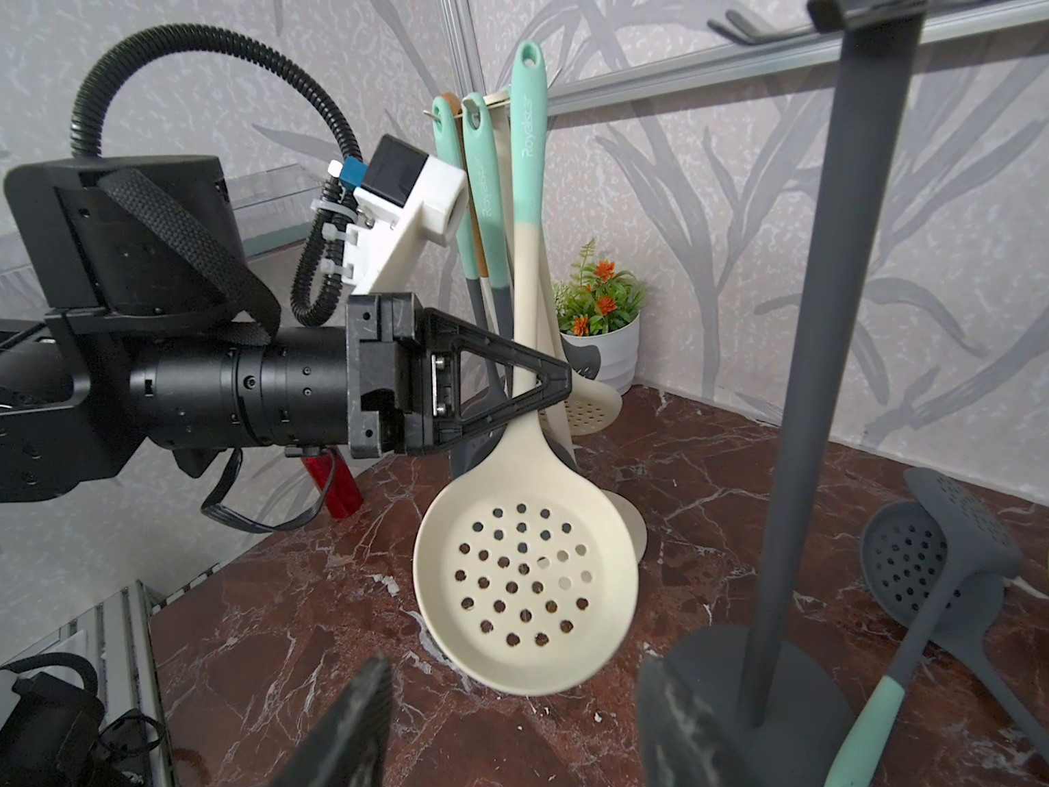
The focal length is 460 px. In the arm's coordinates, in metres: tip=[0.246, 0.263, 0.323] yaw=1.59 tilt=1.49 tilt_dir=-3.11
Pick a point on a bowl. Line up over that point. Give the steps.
Bowl: at (526, 583)
Where the gripper would land: below the picture
Offset right in the picture ≈ -0.012 m
Offset up in the picture ≈ 0.090 m
Picture right, in the arm's axes = (cos(yaw), sin(yaw)) = (cos(1.59), sin(1.59)) = (-0.019, 1.000)
Picture up, in the arm's axes = (-sin(yaw), cos(yaw)) = (-1.000, -0.019)
Move = offset right × picture right + offset up × picture up = -0.012 × (-0.019, 1.000) + 0.090 × (-1.000, -0.019) = (-0.090, -0.014) m
Target = tip + move = (0.246, 0.263) + (-0.090, -0.014) = (0.156, 0.249) m
Distance to move = √((-0.090)² + (-0.014)²) = 0.091 m
Lined up before moving (within 0.02 m)? 0.091 ≥ 0.02, so no
